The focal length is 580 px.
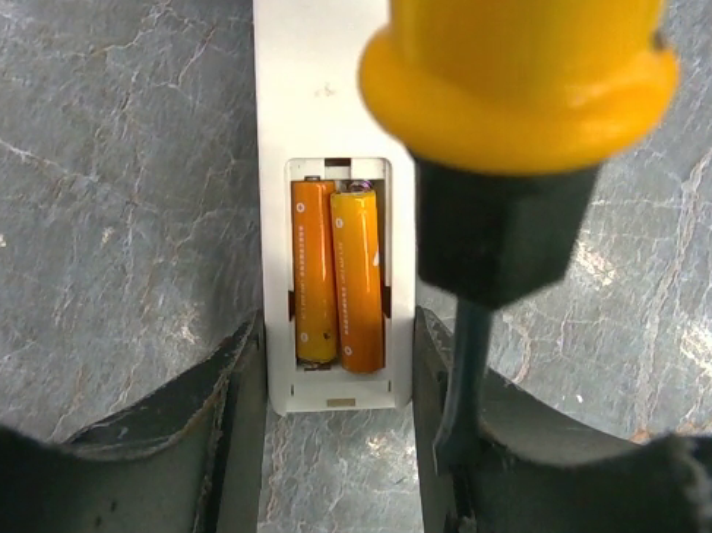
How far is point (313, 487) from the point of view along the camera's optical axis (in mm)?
160

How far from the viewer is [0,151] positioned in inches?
5.48

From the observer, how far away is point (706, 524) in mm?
32

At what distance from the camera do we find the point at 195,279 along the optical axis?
0.149 meters

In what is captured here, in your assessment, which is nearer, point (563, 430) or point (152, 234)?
point (563, 430)

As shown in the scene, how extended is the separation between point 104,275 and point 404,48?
125mm

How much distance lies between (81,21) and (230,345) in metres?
0.089

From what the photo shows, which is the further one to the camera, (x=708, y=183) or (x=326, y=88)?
(x=708, y=183)

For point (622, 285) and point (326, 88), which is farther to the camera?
point (622, 285)

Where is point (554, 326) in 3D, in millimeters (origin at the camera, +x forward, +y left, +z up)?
(163, -56, -17)

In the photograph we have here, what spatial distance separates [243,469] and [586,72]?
86mm

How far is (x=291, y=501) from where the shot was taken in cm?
16.0

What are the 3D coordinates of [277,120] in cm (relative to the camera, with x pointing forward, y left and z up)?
(12.6, 1.7, 3.2)

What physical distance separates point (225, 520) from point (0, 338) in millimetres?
96

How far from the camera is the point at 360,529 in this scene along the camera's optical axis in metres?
0.164

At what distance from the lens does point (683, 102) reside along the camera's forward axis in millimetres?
159

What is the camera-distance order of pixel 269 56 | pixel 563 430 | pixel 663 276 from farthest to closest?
pixel 663 276 → pixel 269 56 → pixel 563 430

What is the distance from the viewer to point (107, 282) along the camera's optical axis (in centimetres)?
14.6

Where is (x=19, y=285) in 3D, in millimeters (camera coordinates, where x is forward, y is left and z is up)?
(144, 85, -5)

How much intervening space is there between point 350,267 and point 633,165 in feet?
0.292

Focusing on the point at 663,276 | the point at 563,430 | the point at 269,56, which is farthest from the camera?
the point at 663,276

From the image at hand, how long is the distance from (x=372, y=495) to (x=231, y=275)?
7.4 centimetres

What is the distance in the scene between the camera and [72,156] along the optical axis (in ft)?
0.464
